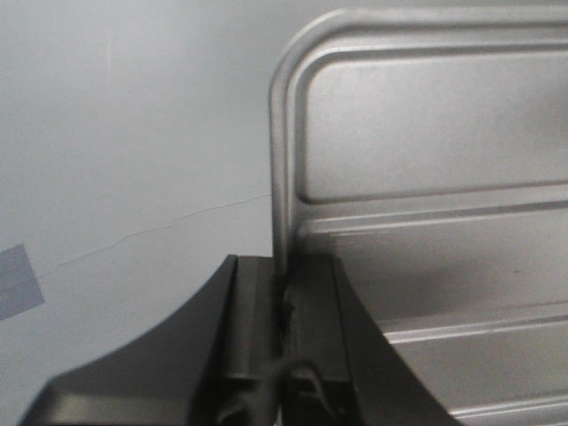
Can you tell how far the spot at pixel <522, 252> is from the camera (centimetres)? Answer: 13.4 centimetres
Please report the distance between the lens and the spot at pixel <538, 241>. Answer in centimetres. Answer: 13.3 centimetres
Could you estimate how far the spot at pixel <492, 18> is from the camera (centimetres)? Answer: 10.0 centimetres
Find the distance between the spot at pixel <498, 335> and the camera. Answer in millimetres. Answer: 151 millimetres
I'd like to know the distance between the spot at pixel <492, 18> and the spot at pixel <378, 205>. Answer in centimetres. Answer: 5.2 centimetres
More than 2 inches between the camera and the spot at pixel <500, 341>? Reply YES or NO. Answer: YES
